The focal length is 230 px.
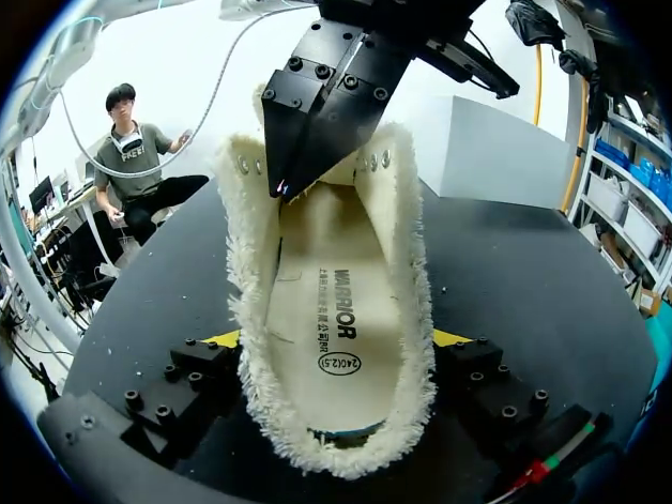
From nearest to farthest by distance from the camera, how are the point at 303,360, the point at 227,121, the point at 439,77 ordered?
the point at 303,360, the point at 439,77, the point at 227,121

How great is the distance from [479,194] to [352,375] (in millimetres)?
309

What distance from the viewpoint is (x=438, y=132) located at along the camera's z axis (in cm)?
25.4

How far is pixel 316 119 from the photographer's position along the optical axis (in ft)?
0.236

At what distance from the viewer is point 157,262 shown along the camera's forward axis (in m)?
0.175

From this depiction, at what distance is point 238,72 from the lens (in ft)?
3.309

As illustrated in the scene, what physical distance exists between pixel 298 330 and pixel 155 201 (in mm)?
1460

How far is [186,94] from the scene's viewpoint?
1.037m

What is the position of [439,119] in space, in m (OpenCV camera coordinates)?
(0.139, -0.179, 0.243)

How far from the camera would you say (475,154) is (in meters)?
0.237

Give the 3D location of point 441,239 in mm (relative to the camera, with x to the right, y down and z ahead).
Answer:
(102, -12, 201)

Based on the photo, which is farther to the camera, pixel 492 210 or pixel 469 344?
pixel 492 210

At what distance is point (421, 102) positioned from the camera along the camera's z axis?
286 mm

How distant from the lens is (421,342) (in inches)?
2.97

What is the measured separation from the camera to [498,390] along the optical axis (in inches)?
1.84

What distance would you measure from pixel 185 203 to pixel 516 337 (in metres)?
0.418

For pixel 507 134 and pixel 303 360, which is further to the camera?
pixel 507 134

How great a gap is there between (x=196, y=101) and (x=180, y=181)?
62.2cm

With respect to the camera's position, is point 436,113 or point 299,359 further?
point 436,113

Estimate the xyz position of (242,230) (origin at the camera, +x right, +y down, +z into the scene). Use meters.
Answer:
(-0.039, -0.009, 0.088)

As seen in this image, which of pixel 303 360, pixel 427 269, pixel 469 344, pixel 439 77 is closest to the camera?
pixel 469 344

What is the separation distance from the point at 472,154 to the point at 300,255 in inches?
10.14

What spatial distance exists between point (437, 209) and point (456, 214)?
0.99 inches
